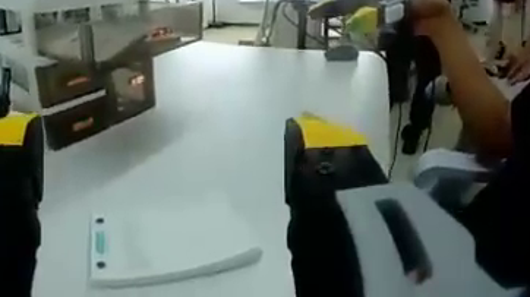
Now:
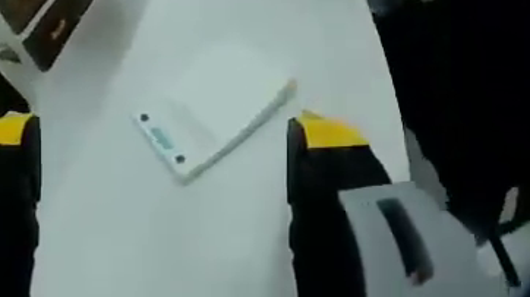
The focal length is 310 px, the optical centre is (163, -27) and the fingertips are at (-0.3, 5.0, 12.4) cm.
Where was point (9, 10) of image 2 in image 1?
[44, 85]
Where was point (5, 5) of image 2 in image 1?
[44, 79]
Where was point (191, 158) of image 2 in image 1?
[112, 269]
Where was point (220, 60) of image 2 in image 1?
[202, 209]
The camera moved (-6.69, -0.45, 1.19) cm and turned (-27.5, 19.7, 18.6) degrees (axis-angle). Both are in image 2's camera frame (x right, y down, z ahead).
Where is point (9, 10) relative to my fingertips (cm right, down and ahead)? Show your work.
In image 1: (44, 85)
Lens distortion: too large to triangulate
Estimated depth ≈ 31.9 cm
Right of the camera ≈ -17.5 cm
Down from the camera ≈ 4.3 cm
From the fingertips = (right, down, depth) − fingertips = (-17.5, 4.3, 31.9) − (-0.3, 5.0, 12.4) = (-17.2, -0.7, 19.5) cm
Between the fingers? no
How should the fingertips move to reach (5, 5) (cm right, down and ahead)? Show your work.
In image 1: (44, 79)
Lens distortion: too large to triangulate
Estimated depth ≈ 31.4 cm
Right of the camera ≈ -17.8 cm
Down from the camera ≈ 3.5 cm
From the fingertips = (right, down, depth) − fingertips = (-17.8, 3.5, 31.4) − (-0.3, 5.0, 12.4) = (-17.5, -1.5, 19.0) cm
Between the fingers? no
